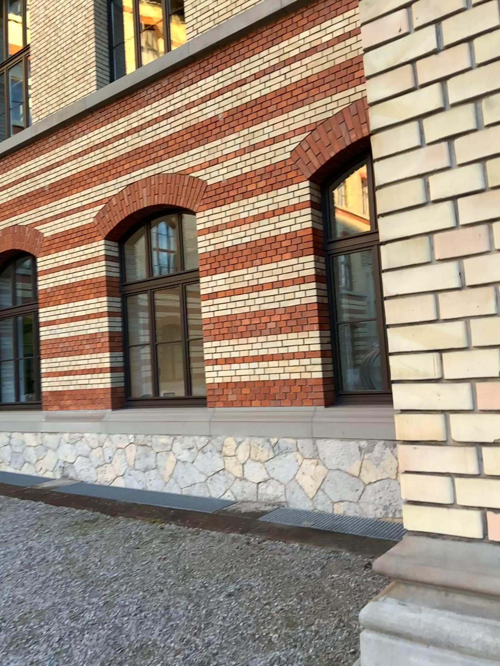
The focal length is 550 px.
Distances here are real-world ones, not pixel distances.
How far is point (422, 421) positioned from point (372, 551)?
326 cm

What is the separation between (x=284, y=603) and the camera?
343 cm

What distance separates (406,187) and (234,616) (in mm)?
2902

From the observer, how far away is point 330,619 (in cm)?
319

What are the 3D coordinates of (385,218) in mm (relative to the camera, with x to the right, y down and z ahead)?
(338, -266, 1366)

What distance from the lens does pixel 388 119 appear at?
1358 mm

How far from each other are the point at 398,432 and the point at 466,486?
0.19 metres

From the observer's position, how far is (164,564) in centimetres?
419

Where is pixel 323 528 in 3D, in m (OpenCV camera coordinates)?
(0.60, 1.63, 4.44)

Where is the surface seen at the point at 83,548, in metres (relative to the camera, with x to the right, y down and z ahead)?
(-1.39, 1.88, 4.64)

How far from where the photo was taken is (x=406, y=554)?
1.28 metres

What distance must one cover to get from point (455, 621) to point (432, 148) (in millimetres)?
1044

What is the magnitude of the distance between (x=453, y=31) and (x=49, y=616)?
146 inches

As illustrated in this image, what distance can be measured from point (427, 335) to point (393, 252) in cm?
22

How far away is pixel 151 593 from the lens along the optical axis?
370cm

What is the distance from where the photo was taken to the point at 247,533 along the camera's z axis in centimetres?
473

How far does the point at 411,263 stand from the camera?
4.32 ft

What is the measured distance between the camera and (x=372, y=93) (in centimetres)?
140
